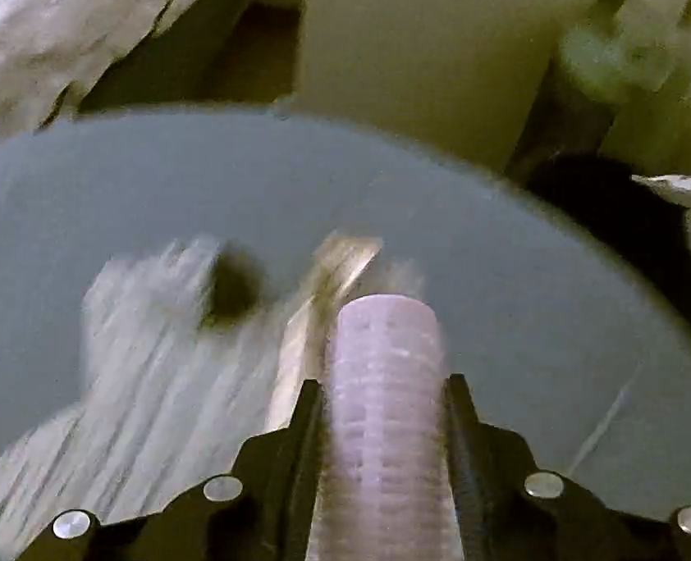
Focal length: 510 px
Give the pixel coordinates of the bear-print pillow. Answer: I can't see the bear-print pillow here.
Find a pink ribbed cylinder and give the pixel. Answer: (384, 444)
